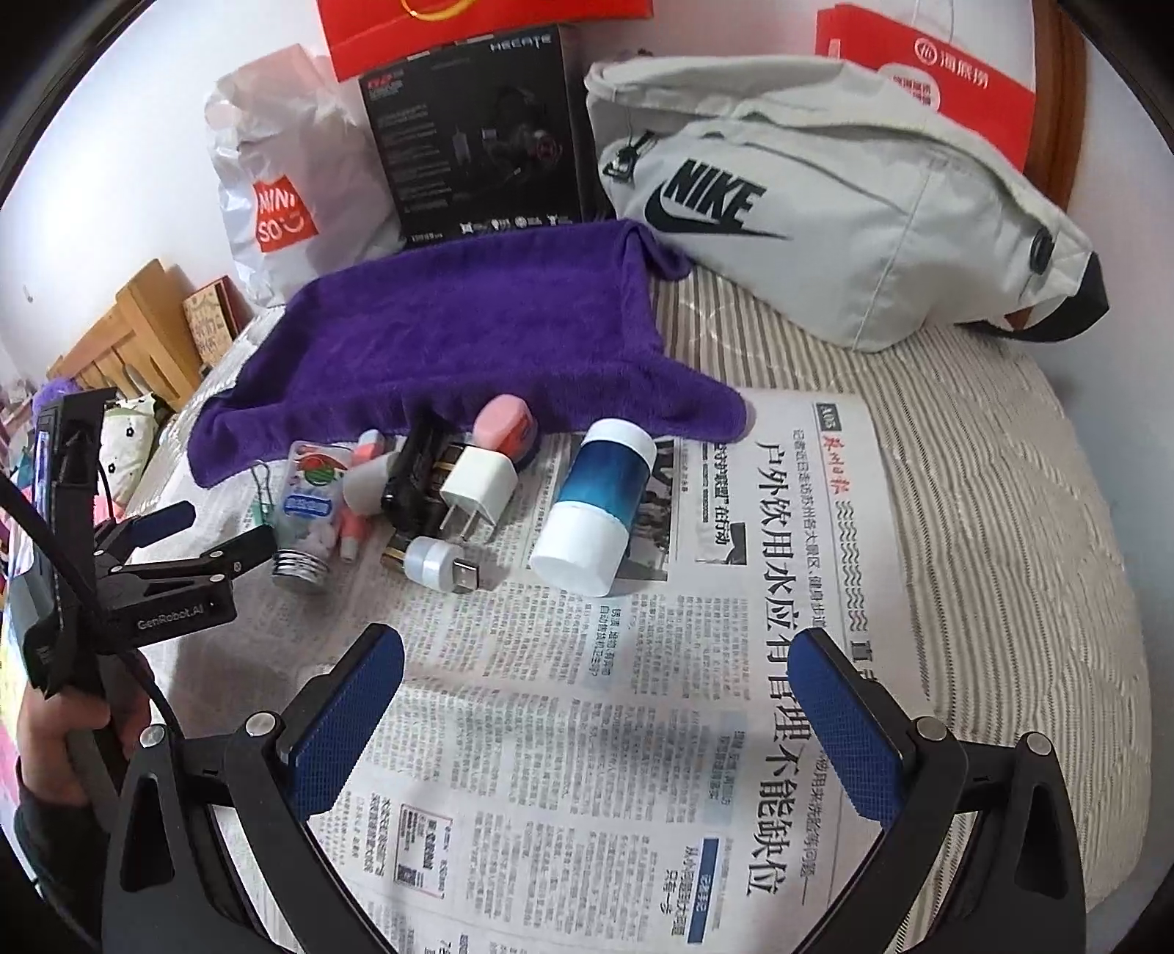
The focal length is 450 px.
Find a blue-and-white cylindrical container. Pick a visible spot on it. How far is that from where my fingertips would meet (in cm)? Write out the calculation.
Where the fingertips would meet: pixel (600, 622), depth ≈ 12.9 cm
Blue-and-white cylindrical container: pixel (580, 548), depth ≈ 17.5 cm
Forward = object depth − fingertip depth = 17.5 − 12.9 = 4.6 cm
Right of the fingertips ≈ -0.7 cm
Down from the fingertips ≈ -1.7 cm
Straight-line distance = √(forward² + right² + down²) = √(4.6² + (-0.7)² + (-1.7)²) = 5.0 cm
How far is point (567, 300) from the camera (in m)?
0.321
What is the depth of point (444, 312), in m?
0.334
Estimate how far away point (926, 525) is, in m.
0.195
